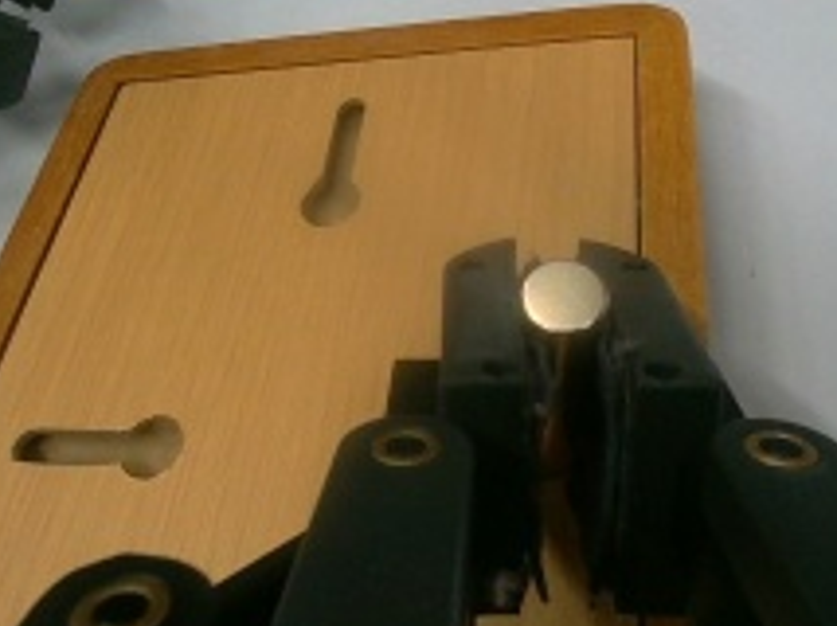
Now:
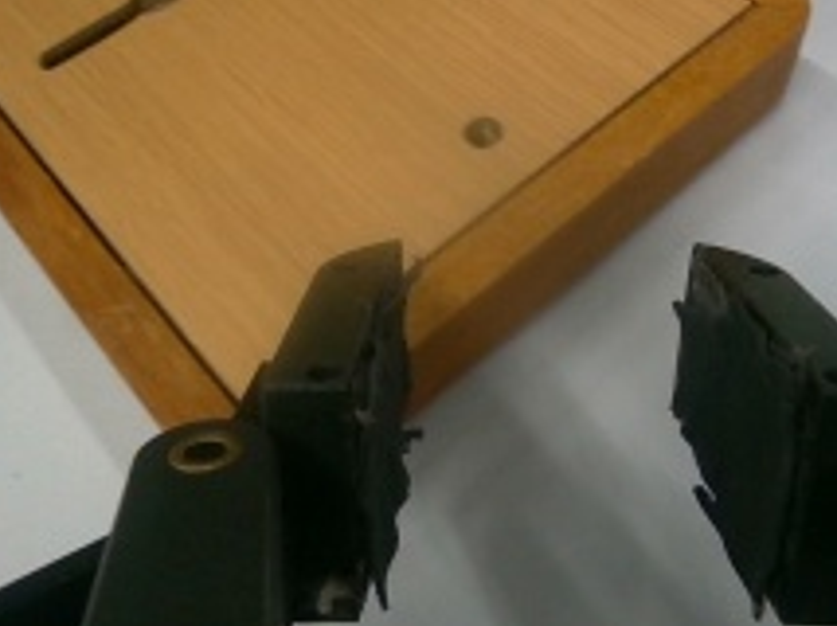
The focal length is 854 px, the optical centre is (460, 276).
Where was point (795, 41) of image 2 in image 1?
moved
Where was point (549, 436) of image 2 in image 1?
out of view
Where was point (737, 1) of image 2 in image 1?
moved
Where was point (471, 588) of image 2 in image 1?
out of view
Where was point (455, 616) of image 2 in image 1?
out of view
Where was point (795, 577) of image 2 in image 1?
on the gripper
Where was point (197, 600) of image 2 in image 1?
on the gripper
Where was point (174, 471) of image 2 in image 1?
on the gripper
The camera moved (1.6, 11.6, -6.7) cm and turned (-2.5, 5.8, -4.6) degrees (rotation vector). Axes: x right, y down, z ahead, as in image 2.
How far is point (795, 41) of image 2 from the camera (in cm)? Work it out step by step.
Match in image 1: it moved, so can't triangulate
Estimated depth ≈ 13.7 cm
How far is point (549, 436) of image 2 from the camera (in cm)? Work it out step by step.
Match in image 1: out of view, so can't triangulate
Estimated depth ≈ 12.5 cm
